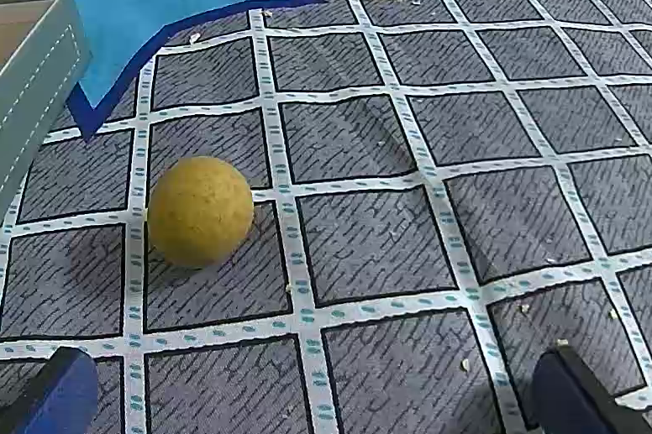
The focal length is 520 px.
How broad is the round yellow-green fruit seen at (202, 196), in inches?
1.0
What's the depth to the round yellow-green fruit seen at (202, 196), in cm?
11.7
